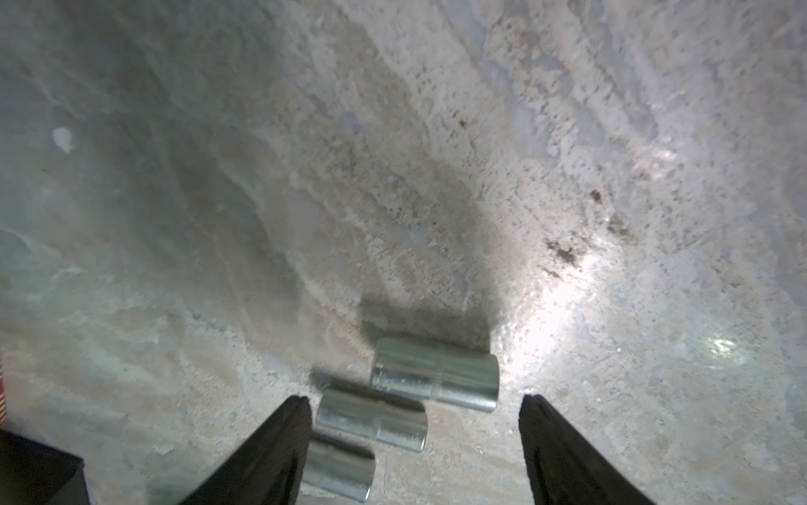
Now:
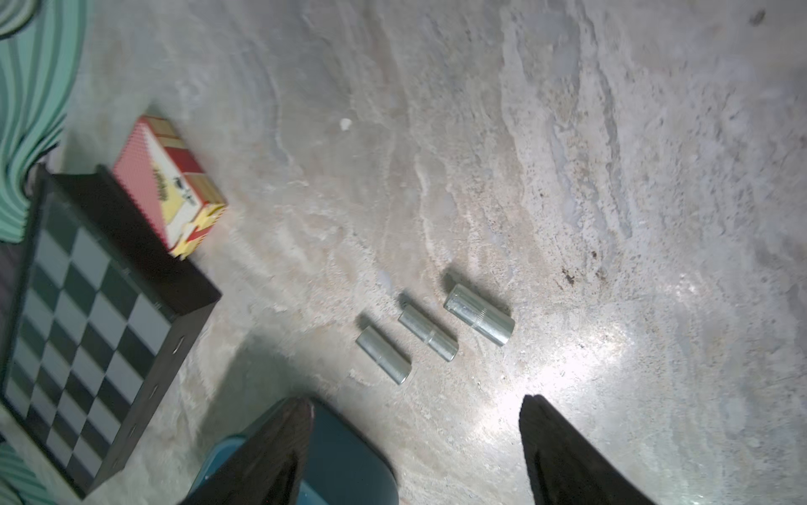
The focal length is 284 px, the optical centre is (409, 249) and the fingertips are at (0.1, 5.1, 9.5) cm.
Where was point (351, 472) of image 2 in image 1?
out of view
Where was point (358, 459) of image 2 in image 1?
out of view
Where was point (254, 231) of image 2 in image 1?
[59, 367]
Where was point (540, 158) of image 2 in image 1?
[435, 51]
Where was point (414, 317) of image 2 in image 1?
[343, 407]
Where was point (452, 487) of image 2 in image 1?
out of view
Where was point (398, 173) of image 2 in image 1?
[200, 191]
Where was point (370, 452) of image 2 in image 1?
out of view
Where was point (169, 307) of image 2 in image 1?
out of view
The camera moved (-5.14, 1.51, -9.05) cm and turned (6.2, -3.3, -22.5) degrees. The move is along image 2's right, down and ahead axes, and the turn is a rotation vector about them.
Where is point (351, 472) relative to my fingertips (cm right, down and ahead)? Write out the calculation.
Same point in image 1: out of view, so can't triangulate
Estimated depth ≈ 21.9 cm
Right of the camera ≈ -4.5 cm
Down from the camera ≈ 16.1 cm
Offset = (right, down, depth) − fingertips = (-4.5, 16.1, 21.9) − (0.1, 5.1, 9.5) = (-4.6, 11.0, 12.4) cm
Would the fingertips close on that exact spot? no
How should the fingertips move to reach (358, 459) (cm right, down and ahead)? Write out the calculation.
Same point in image 1: out of view, so can't triangulate
Estimated depth ≈ 23.0 cm
Right of the camera ≈ -4.2 cm
Down from the camera ≈ 15.9 cm
Offset = (right, down, depth) − fingertips = (-4.2, 15.9, 23.0) − (0.1, 5.1, 9.5) = (-4.3, 10.8, 13.5) cm
Would the fingertips close on that exact spot? no
